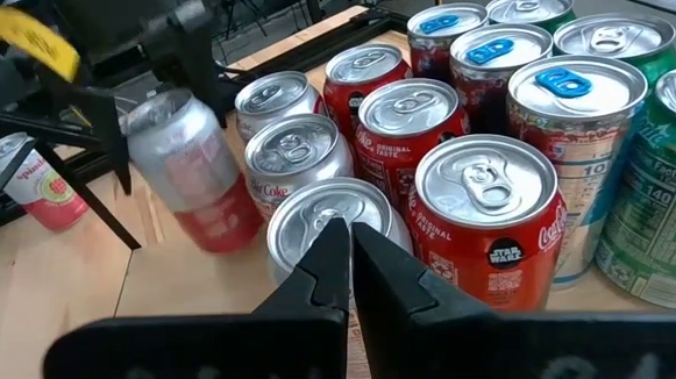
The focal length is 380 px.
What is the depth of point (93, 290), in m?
0.399
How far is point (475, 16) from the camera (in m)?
0.244
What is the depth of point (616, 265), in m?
0.212
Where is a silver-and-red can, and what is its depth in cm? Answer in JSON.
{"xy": [183, 159], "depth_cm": 25.1}
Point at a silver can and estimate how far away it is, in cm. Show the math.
Location: (297, 152)
Endpoints: (248, 181), (341, 135)
Size in the image = √((341 - 248)² + (181 - 135)²) = 104 px
Real size ≈ 5.6 cm
Depth = focal length · real size / size in the image = 380 · 5.6 / 104 = 20.5 cm
